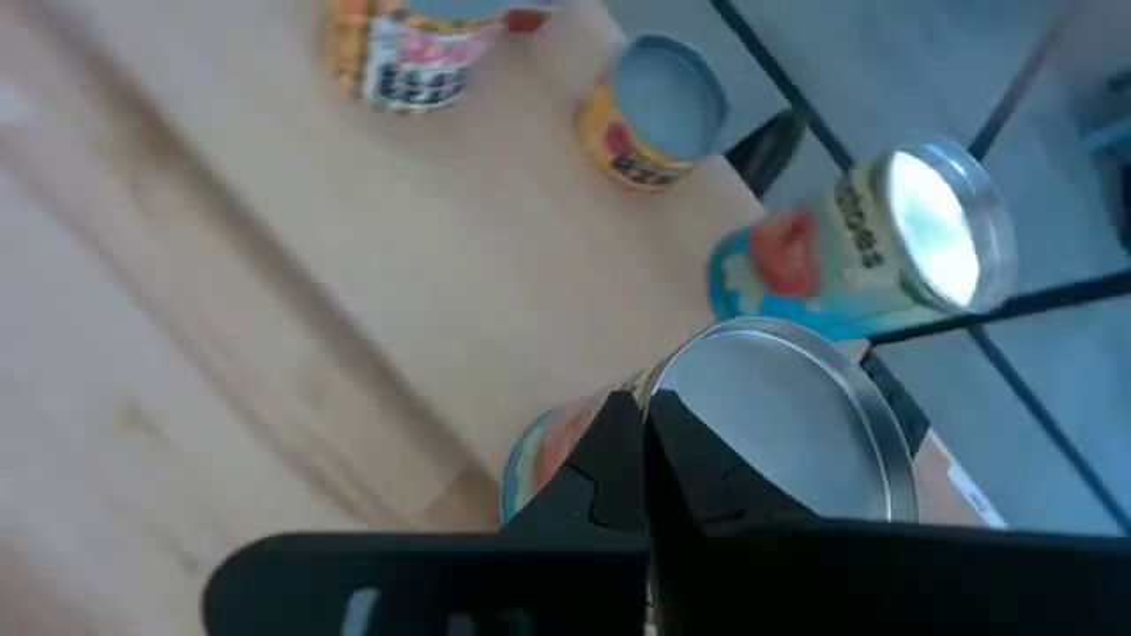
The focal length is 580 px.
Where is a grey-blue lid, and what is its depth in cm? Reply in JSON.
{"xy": [668, 96], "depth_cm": 26.2}
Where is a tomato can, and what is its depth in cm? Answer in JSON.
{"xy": [407, 45], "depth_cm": 20.1}
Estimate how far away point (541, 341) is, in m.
0.23
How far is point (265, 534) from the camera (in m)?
0.21
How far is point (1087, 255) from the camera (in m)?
2.14
